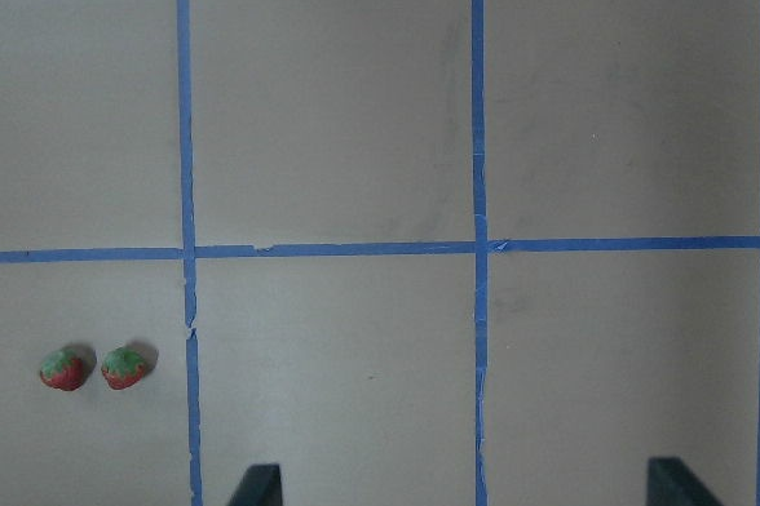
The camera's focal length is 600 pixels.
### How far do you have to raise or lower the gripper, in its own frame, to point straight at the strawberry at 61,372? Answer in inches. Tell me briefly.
It's 2.6 inches down in the gripper's frame.

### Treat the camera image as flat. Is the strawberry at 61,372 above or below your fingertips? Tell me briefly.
The strawberry at 61,372 appears above the fingertips in the camera image.

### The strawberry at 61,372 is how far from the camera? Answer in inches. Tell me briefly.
Close to 19.0 inches.

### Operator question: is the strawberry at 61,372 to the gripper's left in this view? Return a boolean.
True

